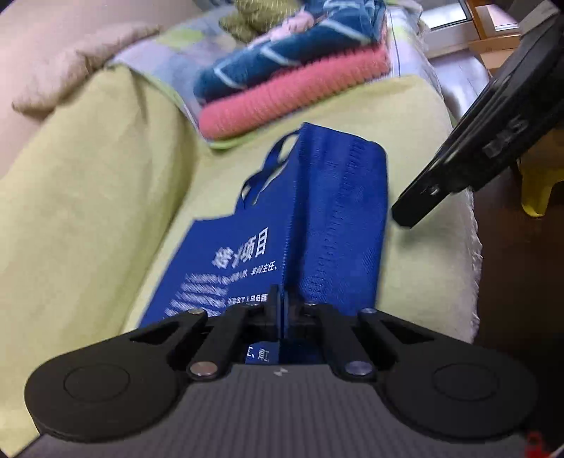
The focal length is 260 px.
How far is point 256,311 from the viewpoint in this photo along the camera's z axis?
106mm

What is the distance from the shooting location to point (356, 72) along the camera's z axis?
14.86 inches

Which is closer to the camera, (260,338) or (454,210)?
(260,338)

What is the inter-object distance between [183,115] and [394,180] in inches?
20.80

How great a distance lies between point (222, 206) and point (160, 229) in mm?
187

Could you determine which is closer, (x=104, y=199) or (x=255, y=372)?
(x=255, y=372)

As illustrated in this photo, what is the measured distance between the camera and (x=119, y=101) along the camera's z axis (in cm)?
44.1

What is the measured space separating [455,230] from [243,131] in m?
0.504

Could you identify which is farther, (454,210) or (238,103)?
(238,103)

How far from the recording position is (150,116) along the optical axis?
0.504 m

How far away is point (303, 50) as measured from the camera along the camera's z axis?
388mm

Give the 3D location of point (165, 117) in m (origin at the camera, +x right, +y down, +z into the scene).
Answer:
(-0.270, -0.263, 0.526)

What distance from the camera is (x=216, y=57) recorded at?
0.600 m

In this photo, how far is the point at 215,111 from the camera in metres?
0.560

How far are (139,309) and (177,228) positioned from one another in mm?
190

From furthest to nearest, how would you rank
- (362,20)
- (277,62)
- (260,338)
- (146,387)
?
1. (277,62)
2. (362,20)
3. (260,338)
4. (146,387)

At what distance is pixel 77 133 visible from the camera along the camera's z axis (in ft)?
1.220

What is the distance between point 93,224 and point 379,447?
1.687ft

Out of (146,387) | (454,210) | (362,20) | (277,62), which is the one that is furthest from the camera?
(277,62)

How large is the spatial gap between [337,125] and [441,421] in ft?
1.287

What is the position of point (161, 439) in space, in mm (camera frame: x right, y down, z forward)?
(-24, 41, 35)

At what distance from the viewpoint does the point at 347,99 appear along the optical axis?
1.331 ft

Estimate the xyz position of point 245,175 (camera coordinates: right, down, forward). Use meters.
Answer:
(-0.065, -0.099, 0.461)
